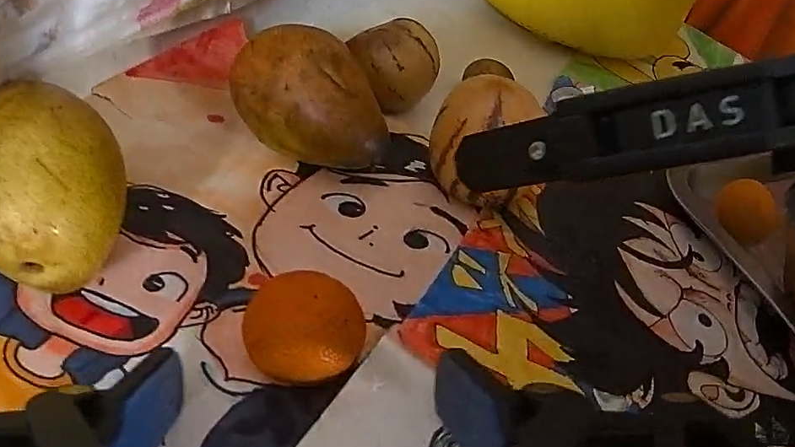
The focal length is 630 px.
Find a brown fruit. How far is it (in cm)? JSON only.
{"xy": [300, 88], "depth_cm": 23.3}
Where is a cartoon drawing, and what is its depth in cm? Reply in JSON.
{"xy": [778, 2], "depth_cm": 60.2}
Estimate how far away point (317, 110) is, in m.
0.233
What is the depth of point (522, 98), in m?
0.236
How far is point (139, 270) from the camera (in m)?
0.199
